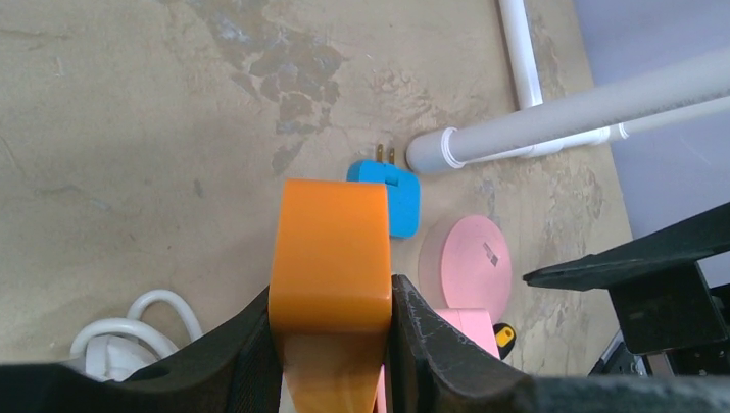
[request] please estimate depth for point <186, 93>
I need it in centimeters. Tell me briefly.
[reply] Approximately 26.4 centimeters.
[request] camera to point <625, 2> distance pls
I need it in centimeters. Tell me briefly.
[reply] Depth: 64.0 centimeters.
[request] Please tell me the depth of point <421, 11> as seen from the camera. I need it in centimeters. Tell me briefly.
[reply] Somewhere near 41.7 centimeters.
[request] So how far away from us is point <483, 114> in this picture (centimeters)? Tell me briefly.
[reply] Roughly 46.3 centimeters.
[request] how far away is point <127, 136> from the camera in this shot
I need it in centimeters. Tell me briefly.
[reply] Point <127, 136> sits about 24.1 centimeters away.
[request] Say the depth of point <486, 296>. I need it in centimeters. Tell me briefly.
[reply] Maybe 40.2 centimeters.
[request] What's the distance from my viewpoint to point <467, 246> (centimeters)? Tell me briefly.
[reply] 38.0 centimeters, roughly.
